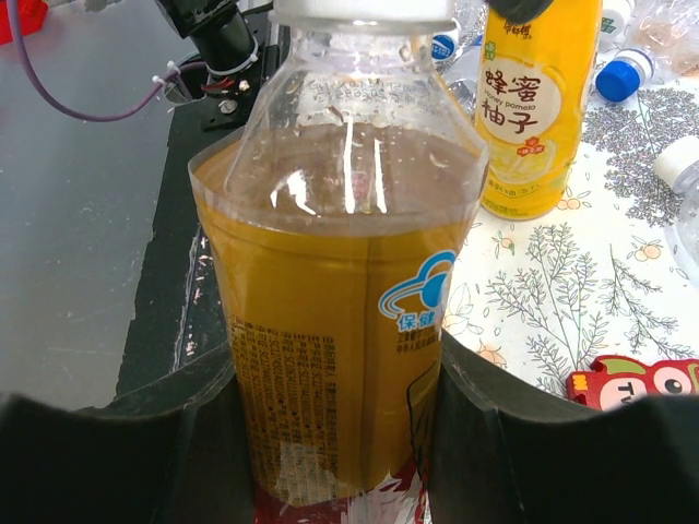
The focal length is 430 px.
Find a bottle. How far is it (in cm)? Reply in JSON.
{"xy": [339, 213], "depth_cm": 6.5}
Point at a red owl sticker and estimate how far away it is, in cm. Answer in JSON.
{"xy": [617, 381], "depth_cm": 24.3}
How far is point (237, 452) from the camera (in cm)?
8.8
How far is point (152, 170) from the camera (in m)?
0.463
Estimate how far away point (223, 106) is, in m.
0.472
